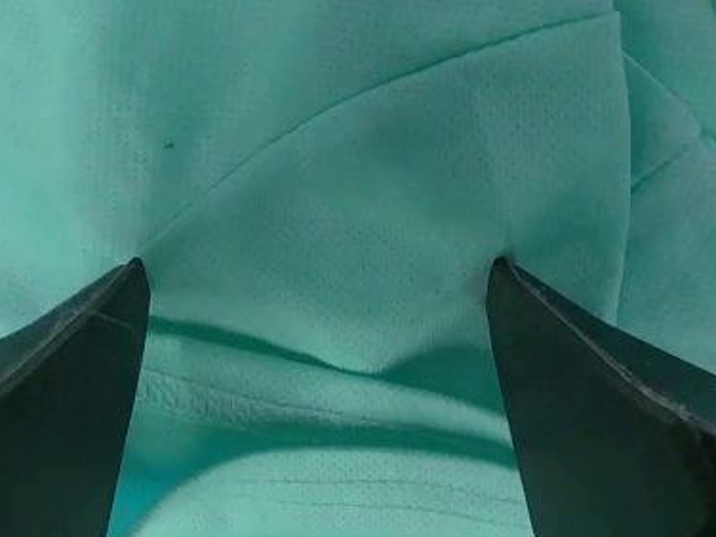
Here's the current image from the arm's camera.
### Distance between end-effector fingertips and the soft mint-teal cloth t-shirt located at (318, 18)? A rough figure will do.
5 cm

